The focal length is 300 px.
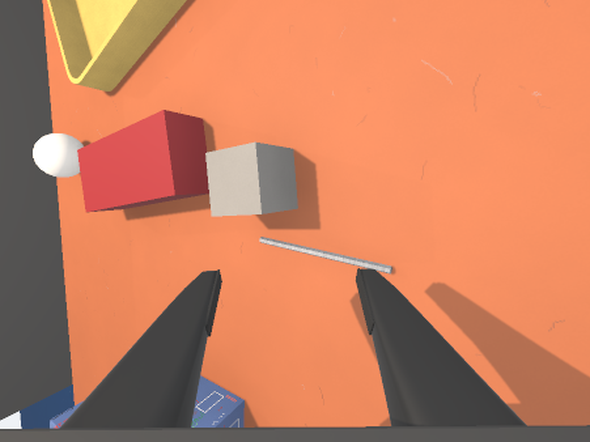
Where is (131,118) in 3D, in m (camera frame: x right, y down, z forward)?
(-0.133, -0.083, 0.232)

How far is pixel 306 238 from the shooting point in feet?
0.528

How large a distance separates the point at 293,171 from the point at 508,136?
92 mm

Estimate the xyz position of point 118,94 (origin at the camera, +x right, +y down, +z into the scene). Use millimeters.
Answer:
(-148, -105, 239)

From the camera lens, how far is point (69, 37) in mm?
238

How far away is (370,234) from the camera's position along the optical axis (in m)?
0.142

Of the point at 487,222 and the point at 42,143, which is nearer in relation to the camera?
the point at 487,222

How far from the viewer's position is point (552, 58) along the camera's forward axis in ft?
0.337

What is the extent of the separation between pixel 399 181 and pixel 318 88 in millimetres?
62

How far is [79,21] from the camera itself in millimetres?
250

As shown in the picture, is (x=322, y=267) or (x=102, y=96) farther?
(x=102, y=96)

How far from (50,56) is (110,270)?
235 mm

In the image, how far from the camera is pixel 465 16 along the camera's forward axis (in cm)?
11.3

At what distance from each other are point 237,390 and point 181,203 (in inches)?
5.29

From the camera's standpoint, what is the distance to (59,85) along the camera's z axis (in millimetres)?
292

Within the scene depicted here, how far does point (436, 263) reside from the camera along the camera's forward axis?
5.09 inches
